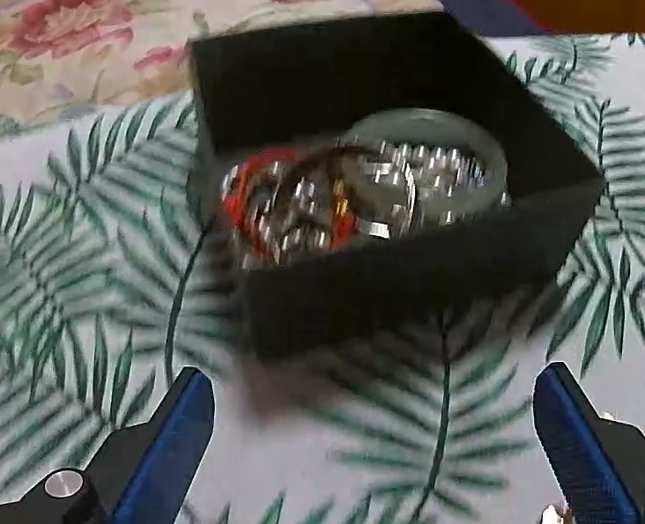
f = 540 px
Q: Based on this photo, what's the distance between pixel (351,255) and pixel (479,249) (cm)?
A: 4.7
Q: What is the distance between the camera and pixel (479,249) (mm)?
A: 170
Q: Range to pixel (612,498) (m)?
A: 0.071
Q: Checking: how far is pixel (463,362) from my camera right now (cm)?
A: 18.8
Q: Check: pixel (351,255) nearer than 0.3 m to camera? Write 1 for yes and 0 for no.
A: 1
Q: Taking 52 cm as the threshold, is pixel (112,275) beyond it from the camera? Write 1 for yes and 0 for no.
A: 0
